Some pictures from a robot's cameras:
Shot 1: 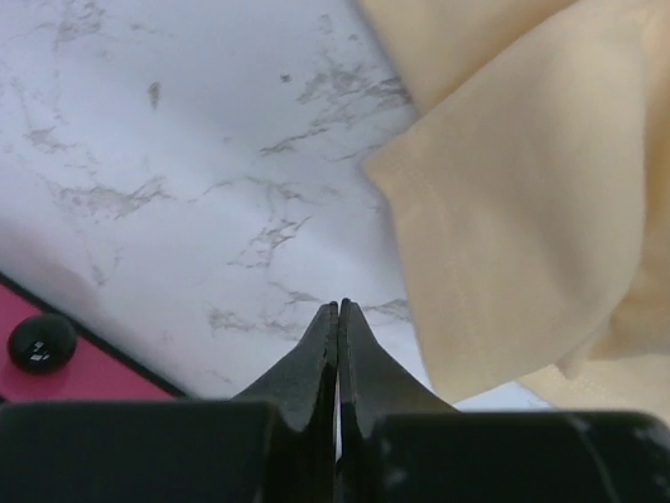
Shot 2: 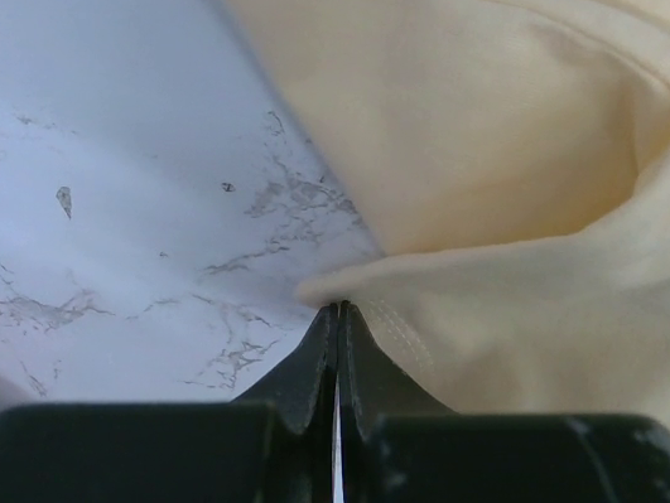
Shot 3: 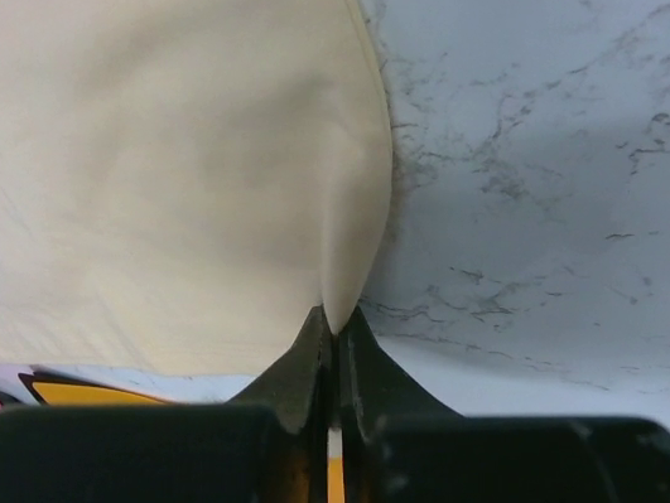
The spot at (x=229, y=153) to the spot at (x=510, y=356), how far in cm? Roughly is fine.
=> About 9 centimeters.
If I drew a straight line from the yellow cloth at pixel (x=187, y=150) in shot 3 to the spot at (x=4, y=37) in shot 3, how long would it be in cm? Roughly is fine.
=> About 6 centimeters.
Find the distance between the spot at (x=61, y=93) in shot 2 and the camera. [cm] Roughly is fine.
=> About 14 centimeters.
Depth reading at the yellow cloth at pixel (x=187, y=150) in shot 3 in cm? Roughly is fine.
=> About 13 centimeters.
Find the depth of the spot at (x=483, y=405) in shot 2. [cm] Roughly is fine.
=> About 16 centimeters.
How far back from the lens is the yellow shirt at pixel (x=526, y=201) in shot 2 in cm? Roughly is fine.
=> About 13 centimeters.
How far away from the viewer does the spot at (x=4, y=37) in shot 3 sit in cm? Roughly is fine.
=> About 14 centimeters.
